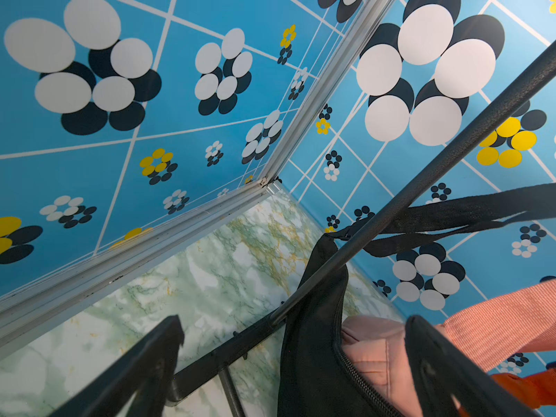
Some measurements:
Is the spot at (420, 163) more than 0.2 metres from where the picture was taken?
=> Yes.
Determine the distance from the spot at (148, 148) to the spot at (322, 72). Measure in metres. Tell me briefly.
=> About 0.366 metres.
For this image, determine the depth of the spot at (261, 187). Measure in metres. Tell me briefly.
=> It's 0.631 metres away.
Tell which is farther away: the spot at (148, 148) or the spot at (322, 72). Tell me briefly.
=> That's the spot at (322, 72).
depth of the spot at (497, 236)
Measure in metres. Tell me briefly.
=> 0.465 metres, roughly.
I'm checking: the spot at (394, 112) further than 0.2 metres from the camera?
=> Yes.
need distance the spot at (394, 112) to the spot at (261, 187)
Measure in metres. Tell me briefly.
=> Around 0.357 metres.
